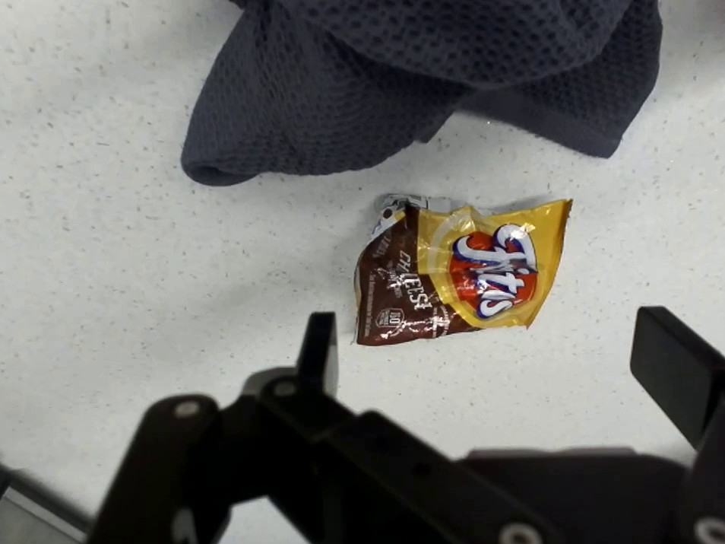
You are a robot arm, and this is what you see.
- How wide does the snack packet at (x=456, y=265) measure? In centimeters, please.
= 12.1
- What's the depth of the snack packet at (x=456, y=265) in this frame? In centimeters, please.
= 33.0
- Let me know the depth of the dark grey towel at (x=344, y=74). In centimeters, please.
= 21.2
